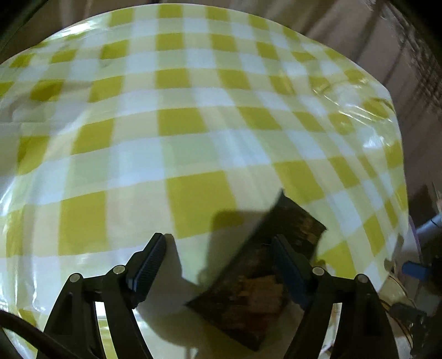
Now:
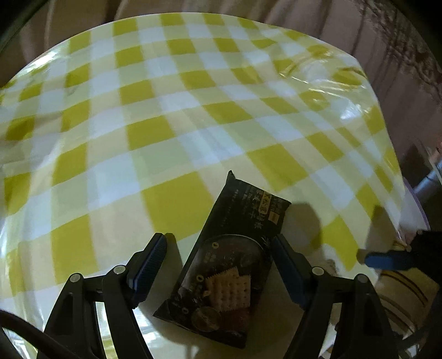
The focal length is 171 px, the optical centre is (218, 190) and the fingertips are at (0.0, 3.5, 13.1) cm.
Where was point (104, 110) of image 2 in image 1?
[137, 89]
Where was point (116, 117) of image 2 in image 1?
[149, 99]
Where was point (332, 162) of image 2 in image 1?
[347, 188]
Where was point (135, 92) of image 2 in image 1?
[171, 78]
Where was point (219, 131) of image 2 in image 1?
[249, 136]
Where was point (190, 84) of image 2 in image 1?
[226, 82]
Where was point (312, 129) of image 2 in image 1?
[335, 152]
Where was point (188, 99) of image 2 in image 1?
[223, 97]
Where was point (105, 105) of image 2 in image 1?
[139, 85]
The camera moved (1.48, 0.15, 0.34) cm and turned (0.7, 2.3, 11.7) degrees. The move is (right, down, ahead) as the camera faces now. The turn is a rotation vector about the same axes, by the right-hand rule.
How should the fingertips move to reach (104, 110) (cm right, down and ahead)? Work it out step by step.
Match in image 1: (137, 89)
Lens distortion: too large to triangulate
Depth by eye ~ 19.7 cm
Right of the camera ~ -17.4 cm
Down from the camera ~ -12.3 cm
Offset = (right, down, depth) - fingertips = (-17.4, -12.3, 19.7) - (0.0, 3.5, 13.1) = (-17.4, -15.8, 6.6) cm
Would closing now pinch that exact spot? no
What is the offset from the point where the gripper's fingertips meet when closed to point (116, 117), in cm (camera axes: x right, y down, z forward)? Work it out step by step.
Match in image 1: (149, 99)
Lens distortion: too large to triangulate
Depth by eye ~ 19.3 cm
Right of the camera ~ -14.2 cm
Down from the camera ~ -10.2 cm
Offset = (right, down, depth) - fingertips = (-14.2, -10.2, 19.3) - (0.0, 3.5, 13.1) = (-14.2, -13.7, 6.2) cm
Would closing now pinch that exact spot? no
